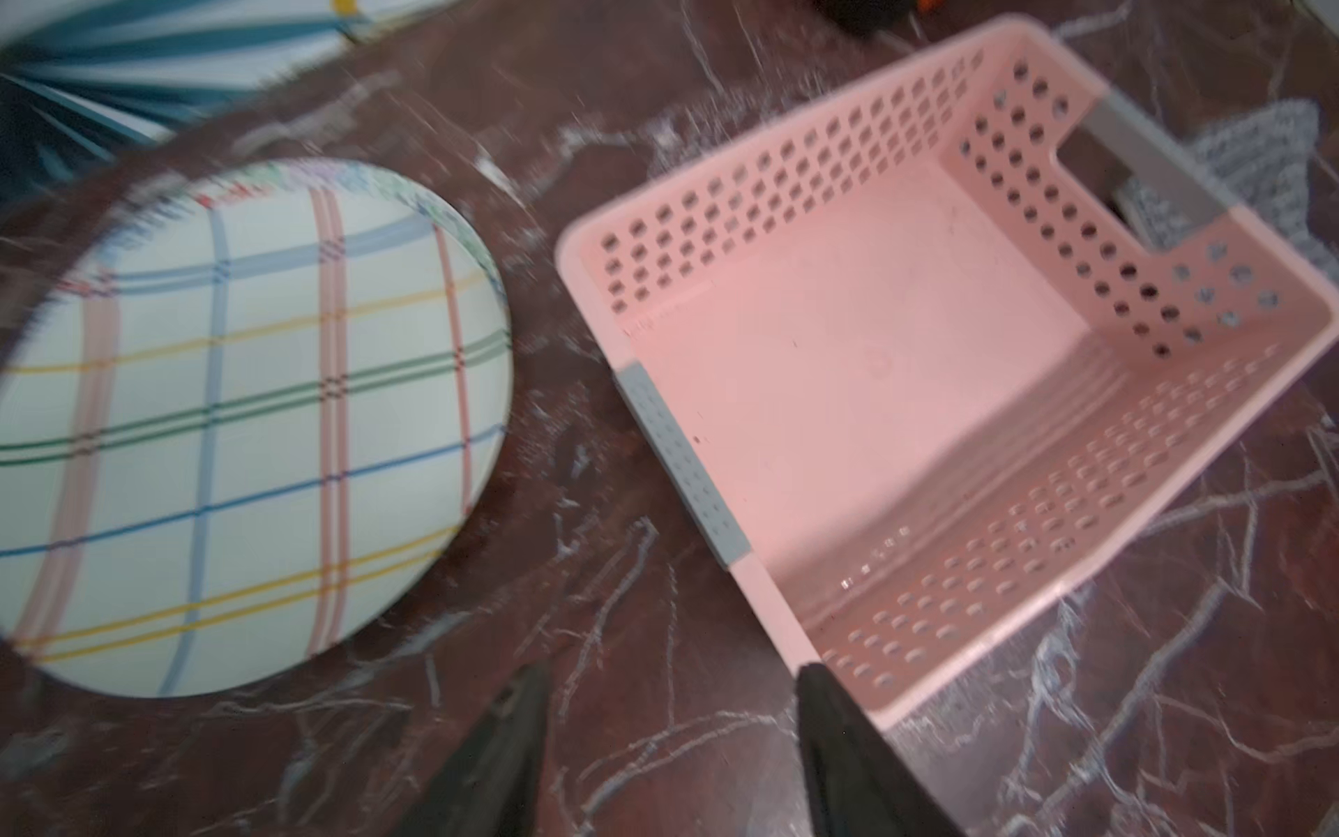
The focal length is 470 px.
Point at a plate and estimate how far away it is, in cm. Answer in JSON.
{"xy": [254, 435], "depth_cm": 24.3}
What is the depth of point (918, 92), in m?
0.258
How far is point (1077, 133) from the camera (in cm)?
35.0
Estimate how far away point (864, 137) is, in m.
0.264
